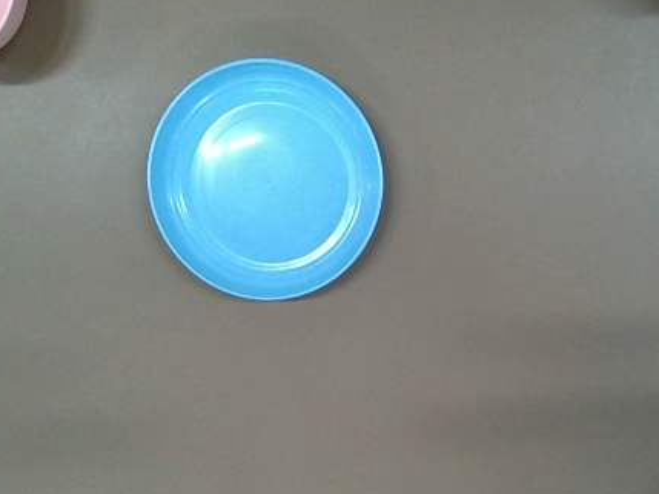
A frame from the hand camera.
<question>the blue plate located at (266, 174) how wide
A: 178cm B: 20cm C: 41cm D: 86cm</question>
<answer>B</answer>
